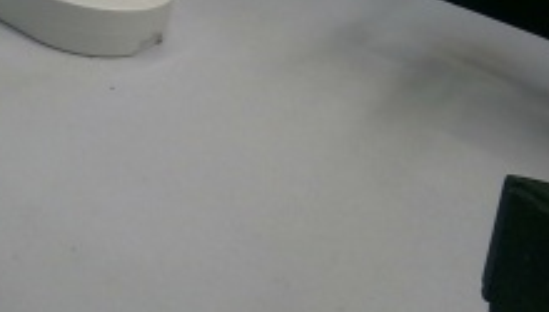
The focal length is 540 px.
Query: How far off is the spot at (28, 156) from whoever took this picture? Report lengths in inches.
Result: 8.6 inches
Query: From this vantage point, how far off is the spot at (485, 133)? Report lengths in inches.
Result: 14.5 inches
Query: How far does the spot at (385, 165) lie from the point of view of this shot? Report lengths in inches.
Result: 11.9 inches
Query: How far off is the spot at (81, 205) from the spot at (485, 133)? Report lengths in inches.
Result: 10.4 inches
Query: For my depth test, please say which of the spot at (81, 205) and the spot at (472, 56) is the farther object.
Result: the spot at (472, 56)
Query: How far back from the lens is the spot at (16, 153)? Report lengths in inches.
Result: 8.5 inches
